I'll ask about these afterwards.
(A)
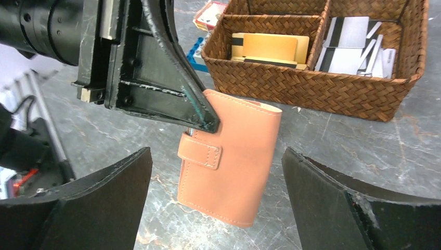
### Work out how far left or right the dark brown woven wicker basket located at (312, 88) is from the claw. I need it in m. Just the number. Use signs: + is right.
0.117

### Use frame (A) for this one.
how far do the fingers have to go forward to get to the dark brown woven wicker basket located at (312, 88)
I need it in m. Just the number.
0.130

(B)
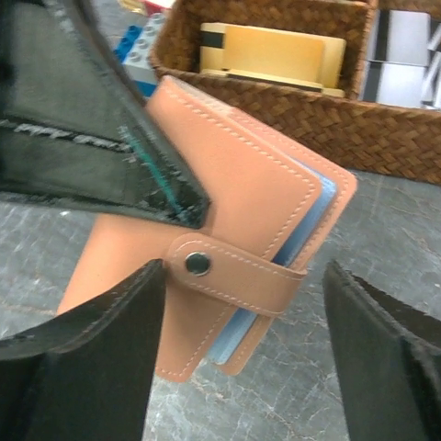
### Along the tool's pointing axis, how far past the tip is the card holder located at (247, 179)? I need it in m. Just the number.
0.020

